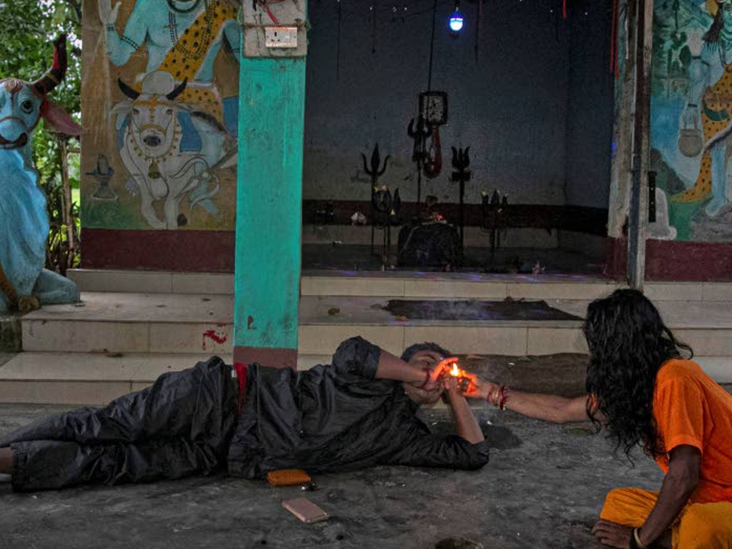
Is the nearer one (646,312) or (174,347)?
(646,312)

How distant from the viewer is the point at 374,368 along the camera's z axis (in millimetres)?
4283

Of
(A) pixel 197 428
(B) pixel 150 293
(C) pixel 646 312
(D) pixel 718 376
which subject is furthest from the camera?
(B) pixel 150 293

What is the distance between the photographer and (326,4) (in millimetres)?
11932

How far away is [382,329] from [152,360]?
178 cm

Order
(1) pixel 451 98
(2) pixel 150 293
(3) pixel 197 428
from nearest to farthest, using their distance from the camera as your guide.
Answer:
(3) pixel 197 428, (2) pixel 150 293, (1) pixel 451 98

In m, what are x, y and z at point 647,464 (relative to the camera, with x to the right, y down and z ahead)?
(1.58, 1.07, 4.82)

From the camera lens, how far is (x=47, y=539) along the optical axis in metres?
3.49

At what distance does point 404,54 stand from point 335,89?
1.14 metres

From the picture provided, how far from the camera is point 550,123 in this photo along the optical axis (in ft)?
40.6

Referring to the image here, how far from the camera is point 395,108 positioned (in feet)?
40.0

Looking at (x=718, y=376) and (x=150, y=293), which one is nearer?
(x=718, y=376)

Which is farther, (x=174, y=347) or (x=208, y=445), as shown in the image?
(x=174, y=347)

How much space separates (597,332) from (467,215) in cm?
880

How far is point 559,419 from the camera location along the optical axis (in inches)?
154

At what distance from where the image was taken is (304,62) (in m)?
5.45

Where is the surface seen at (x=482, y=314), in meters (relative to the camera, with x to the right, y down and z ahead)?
(0.98, 0.33, 7.10)

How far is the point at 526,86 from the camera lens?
40.5 ft

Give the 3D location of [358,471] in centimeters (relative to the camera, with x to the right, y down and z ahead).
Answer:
(-4, 105, 452)

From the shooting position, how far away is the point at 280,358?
5595mm

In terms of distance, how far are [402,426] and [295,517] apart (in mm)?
916

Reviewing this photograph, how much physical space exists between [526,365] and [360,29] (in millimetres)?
7252

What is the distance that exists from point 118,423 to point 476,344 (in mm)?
3329
